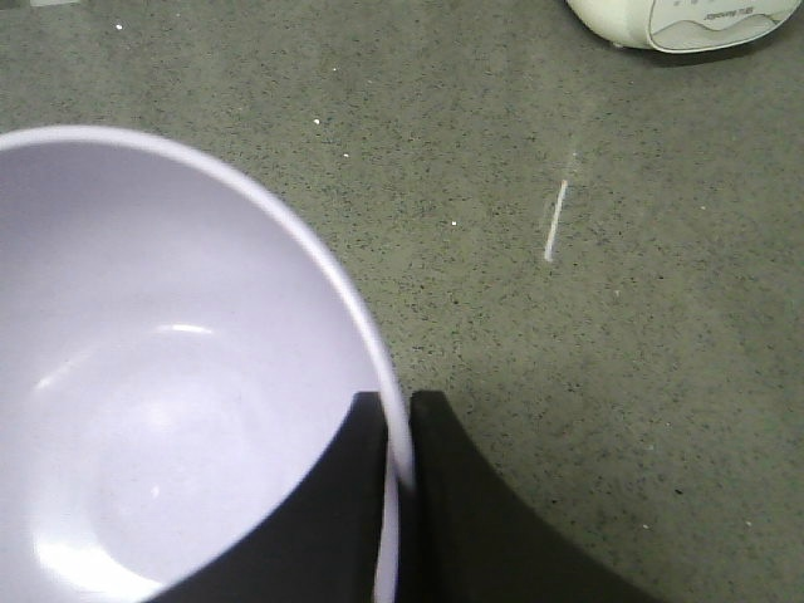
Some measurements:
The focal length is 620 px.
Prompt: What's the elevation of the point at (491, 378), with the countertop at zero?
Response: It's 0.0 cm up.

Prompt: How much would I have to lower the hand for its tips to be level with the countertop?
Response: The tips are 25.5 cm up.

